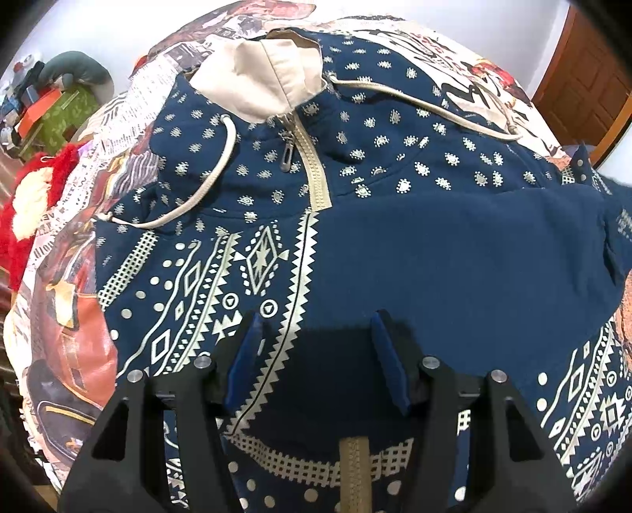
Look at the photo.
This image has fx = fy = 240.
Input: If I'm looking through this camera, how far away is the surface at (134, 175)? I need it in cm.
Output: About 18.9 centimetres from the camera.
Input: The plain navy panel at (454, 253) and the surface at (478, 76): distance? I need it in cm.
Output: Best guess: 35.1 centimetres.
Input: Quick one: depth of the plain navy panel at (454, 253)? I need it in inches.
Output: Somewhere near 5.0 inches.
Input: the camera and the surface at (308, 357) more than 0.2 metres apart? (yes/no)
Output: No.
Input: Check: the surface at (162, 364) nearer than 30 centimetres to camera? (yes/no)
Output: Yes.
